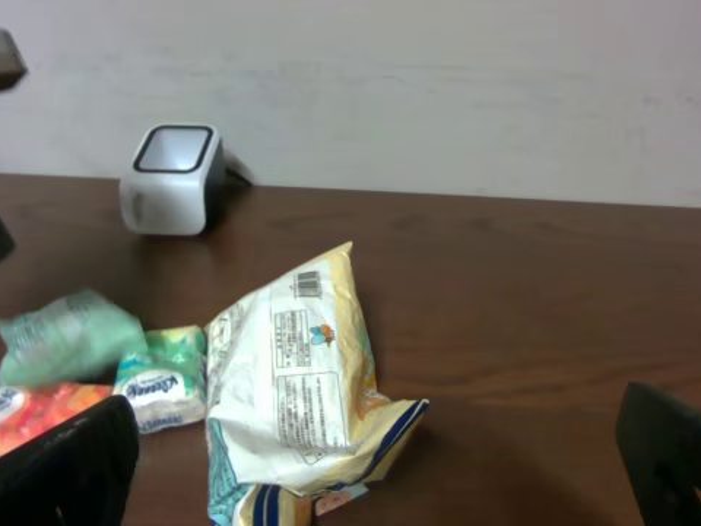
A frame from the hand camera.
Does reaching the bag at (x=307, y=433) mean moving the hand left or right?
left
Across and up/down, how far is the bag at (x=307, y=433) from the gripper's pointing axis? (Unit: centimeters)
left 3.0 centimeters, down 10.3 centimeters
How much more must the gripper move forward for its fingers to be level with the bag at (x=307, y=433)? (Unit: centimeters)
10.6 centimeters
